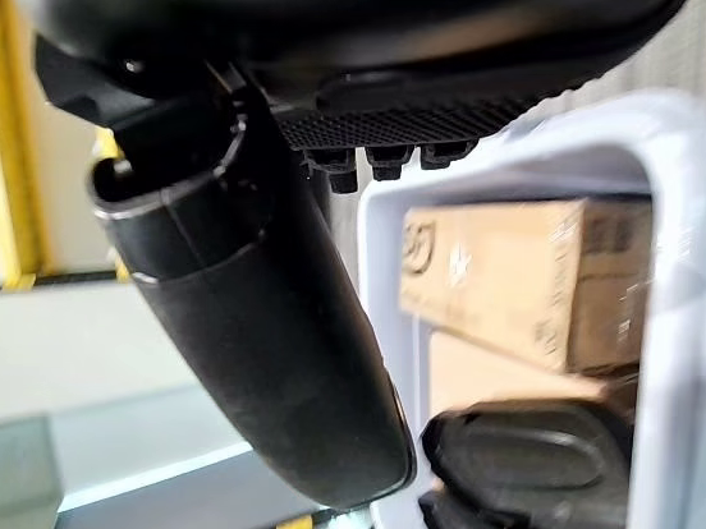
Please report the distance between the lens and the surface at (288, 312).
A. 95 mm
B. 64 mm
B
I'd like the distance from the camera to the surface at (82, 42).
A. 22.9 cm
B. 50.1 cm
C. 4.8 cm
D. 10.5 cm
C
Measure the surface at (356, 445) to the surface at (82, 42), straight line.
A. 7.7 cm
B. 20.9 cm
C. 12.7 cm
A
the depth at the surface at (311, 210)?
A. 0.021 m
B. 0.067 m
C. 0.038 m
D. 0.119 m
B
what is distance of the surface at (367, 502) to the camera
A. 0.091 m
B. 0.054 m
A
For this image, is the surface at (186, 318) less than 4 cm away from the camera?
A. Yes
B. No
B
